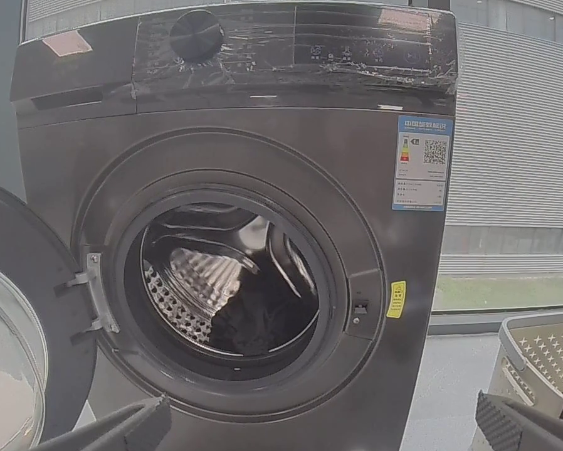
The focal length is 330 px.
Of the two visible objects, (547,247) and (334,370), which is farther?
(547,247)

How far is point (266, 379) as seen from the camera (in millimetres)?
469

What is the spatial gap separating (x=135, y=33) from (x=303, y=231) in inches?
12.56

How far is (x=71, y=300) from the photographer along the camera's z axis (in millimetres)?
402

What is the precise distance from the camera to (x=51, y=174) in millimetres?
409

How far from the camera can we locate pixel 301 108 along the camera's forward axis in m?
0.35

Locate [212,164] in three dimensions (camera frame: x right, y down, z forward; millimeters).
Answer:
(-83, -74, 387)

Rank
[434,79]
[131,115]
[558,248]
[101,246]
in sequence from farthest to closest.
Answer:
[558,248] → [101,246] → [131,115] → [434,79]

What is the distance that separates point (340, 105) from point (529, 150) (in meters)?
0.94

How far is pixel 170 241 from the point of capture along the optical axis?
483 mm

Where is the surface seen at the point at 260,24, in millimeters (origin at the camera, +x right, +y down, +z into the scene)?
(-27, -223, 329)

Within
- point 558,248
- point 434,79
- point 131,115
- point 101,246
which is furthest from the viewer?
point 558,248

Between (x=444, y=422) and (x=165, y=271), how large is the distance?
2.524 ft

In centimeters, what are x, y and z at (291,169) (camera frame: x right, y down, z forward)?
(1.1, -6.6, 37.6)

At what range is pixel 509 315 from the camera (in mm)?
1053

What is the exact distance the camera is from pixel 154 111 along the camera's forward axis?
36.6 centimetres

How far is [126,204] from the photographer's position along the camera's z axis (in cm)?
41.4

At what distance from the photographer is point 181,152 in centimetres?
38.4

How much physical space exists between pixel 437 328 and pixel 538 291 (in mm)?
475

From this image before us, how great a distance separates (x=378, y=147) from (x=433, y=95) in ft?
0.29

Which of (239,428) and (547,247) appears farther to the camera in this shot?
(547,247)

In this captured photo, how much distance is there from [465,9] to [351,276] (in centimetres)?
94.7

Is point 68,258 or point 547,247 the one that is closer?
point 68,258
